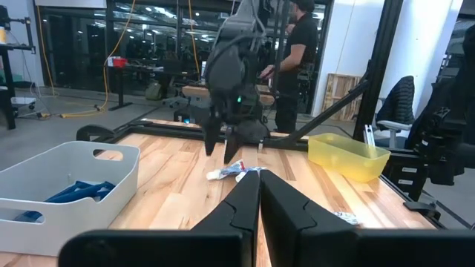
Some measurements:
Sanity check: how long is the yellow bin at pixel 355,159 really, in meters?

0.197 m

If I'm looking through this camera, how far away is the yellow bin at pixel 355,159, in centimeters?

61.4 cm

